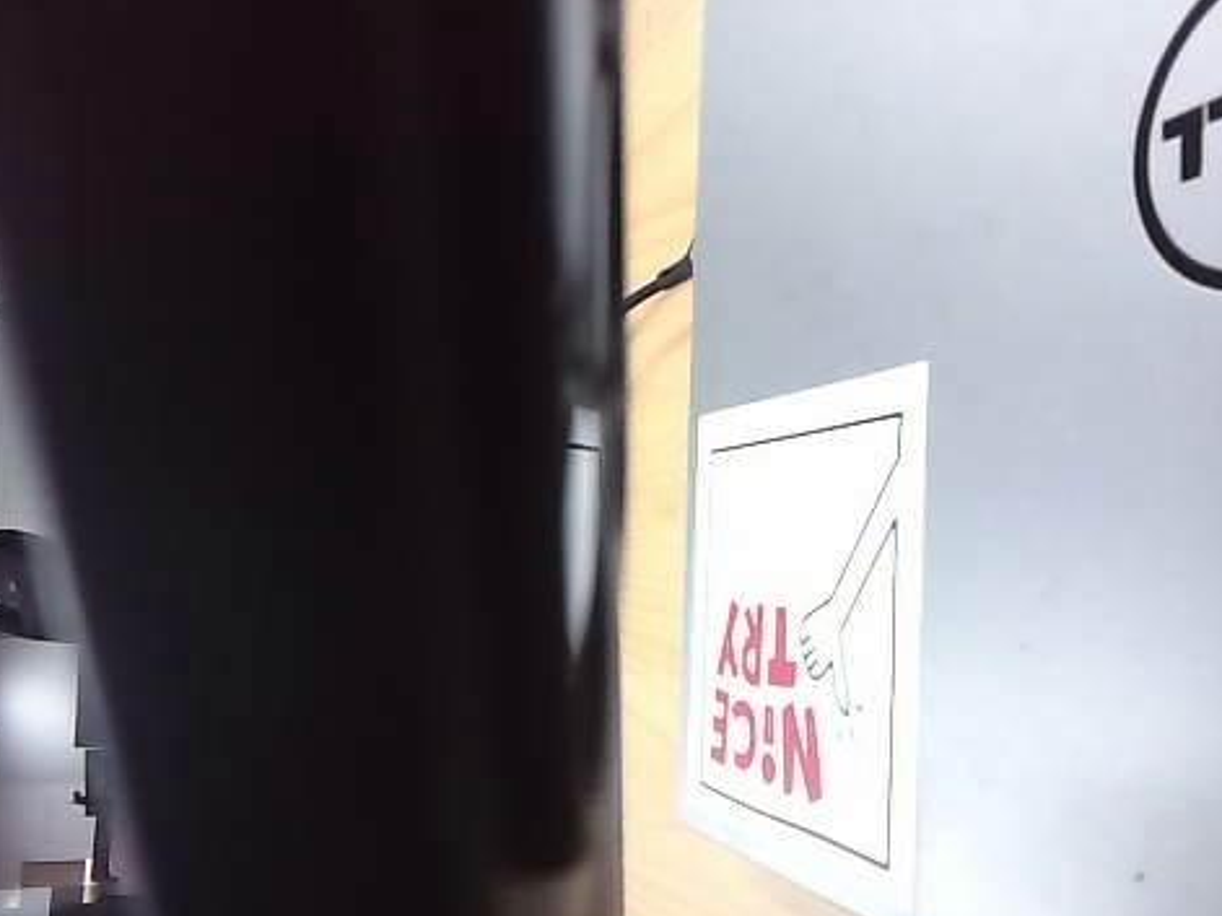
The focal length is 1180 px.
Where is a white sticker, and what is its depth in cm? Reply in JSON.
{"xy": [805, 634], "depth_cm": 22.6}
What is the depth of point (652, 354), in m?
0.37
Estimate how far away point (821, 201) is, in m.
0.23
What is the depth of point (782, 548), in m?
0.24
